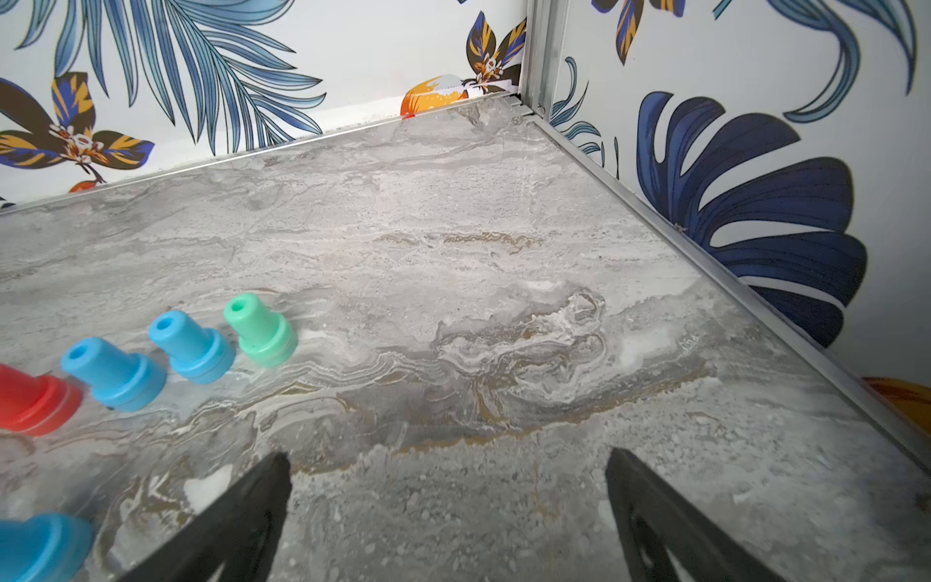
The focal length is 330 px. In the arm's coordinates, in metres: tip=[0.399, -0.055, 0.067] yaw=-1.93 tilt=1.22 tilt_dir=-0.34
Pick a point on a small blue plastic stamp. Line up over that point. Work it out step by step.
Small blue plastic stamp: pixel (201, 352)
Where the gripper would land: (461, 514)
Gap right in the image ≈ -0.137 m
Gap up in the image ≈ 0.065 m
Image right, in the arm's axes = (cos(yaw), sin(yaw)) = (cos(-1.93), sin(-1.93)) = (-0.352, -0.936)
Image up, in the arm's axes = (-sin(yaw), cos(yaw)) = (0.936, -0.352)
Move = gap right * image right + gap up * image up = -0.137 * (-0.352, -0.936) + 0.065 * (0.936, -0.352) = (0.109, 0.105) m
Goal = tip + move = (0.399, -0.055) + (0.109, 0.105) = (0.508, 0.050) m
Length of the move = sqrt(0.109^2 + 0.105^2) = 0.151 m
Lined up before moving (within 0.02 m)? 0.151 >= 0.02, so no
